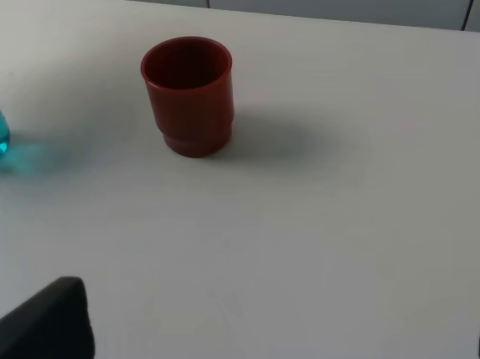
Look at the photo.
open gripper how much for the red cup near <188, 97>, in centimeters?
The red cup near <188, 97>: about 6.8 cm.
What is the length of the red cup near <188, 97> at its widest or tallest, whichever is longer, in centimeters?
It's about 10.3 cm long.
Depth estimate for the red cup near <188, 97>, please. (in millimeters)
Its depth is about 396 mm.
